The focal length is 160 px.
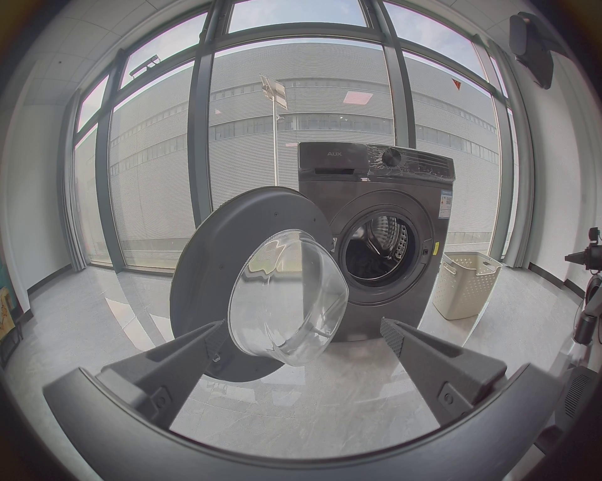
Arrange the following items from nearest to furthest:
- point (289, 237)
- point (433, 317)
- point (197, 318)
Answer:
point (197, 318), point (289, 237), point (433, 317)

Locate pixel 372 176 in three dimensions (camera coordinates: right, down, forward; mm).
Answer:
(221, -196, 457)

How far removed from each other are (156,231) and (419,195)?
1.918 meters

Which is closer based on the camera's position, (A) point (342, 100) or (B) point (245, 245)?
(B) point (245, 245)

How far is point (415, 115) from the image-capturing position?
796 mm

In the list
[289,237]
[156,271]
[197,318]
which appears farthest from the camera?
[156,271]

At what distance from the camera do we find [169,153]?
1.012 m

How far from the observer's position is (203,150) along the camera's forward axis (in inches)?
38.42

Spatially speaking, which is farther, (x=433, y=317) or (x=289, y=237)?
(x=433, y=317)

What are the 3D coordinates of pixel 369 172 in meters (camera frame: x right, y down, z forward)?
(0.213, -0.207, 0.452)

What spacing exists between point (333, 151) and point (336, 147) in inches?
0.64

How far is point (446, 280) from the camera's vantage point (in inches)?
28.13

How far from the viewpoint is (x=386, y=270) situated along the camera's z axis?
66.6 centimetres

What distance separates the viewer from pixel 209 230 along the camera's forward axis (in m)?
0.206

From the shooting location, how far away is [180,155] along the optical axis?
3.342 ft

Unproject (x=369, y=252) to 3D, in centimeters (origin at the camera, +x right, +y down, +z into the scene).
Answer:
(31.4, 5.4, 70.0)

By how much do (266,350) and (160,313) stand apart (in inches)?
42.98

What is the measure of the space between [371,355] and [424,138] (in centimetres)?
136.8

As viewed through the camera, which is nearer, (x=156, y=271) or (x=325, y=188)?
(x=325, y=188)

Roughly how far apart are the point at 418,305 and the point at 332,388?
513 mm

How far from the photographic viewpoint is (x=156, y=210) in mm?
1170

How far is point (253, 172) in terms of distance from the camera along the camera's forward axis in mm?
1081

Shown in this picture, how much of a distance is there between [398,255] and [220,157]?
1284mm
